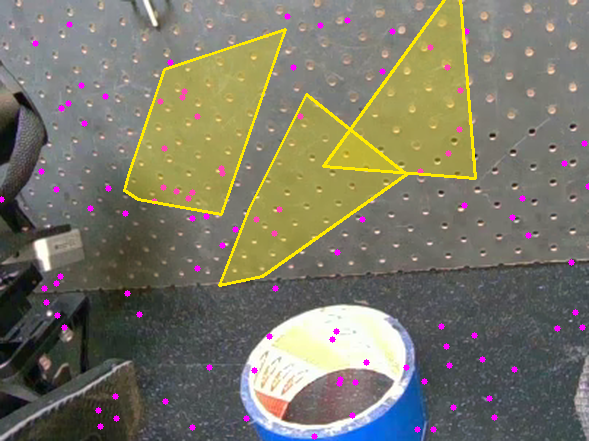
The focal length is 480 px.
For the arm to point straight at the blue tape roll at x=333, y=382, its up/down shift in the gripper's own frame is 0.158 m down.
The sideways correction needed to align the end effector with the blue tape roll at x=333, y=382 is 0.019 m to the left.
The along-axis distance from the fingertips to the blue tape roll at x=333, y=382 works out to 0.142 m.
